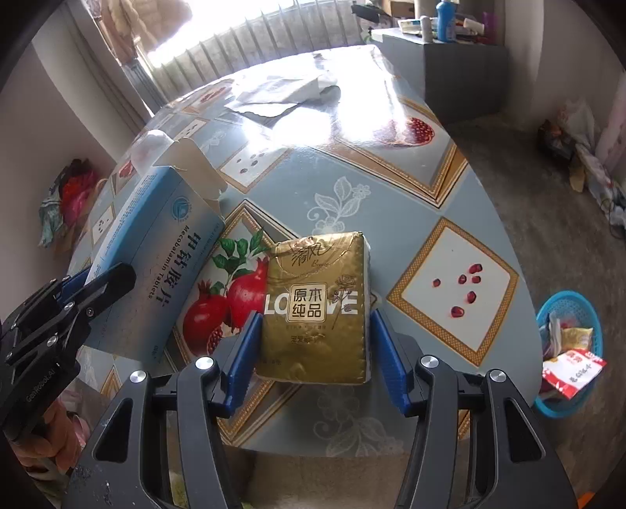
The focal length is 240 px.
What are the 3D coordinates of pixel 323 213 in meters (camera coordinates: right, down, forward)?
(0.002, -0.031, 0.167)

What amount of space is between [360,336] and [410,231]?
0.263 ft

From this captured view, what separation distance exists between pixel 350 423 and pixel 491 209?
16.7cm

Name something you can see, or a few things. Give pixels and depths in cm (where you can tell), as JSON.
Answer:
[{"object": "blue basket", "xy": [569, 352]}, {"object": "gold tissue pack", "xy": [317, 305], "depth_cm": 10.6}]

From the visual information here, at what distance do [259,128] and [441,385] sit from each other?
28.8cm

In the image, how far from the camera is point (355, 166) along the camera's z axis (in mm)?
181

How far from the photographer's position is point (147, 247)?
12.3 cm

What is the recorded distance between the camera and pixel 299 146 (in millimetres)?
209

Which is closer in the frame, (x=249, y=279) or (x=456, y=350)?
(x=456, y=350)

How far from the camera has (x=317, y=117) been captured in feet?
0.748

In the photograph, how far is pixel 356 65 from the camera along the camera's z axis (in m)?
0.290

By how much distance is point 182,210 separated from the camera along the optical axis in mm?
141

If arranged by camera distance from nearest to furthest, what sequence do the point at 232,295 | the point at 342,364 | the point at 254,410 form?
the point at 342,364, the point at 254,410, the point at 232,295

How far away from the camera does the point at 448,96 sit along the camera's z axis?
70.5cm

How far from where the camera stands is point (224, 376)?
7.1cm

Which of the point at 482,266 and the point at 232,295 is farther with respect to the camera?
the point at 232,295

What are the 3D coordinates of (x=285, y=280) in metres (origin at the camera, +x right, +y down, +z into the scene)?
(-0.017, 0.011, 0.117)

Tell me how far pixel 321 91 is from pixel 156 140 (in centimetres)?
23.1
